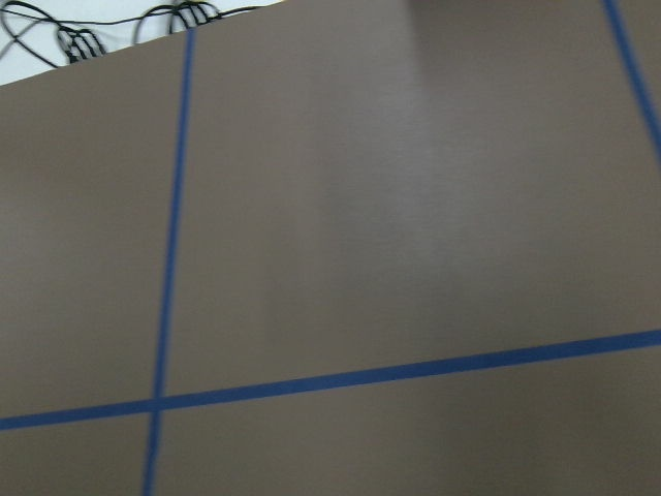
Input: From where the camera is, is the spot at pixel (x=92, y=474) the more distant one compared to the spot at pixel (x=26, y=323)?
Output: No.
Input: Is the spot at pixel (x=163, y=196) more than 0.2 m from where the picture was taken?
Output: Yes.
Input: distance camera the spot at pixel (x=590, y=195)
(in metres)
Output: 0.356 m.
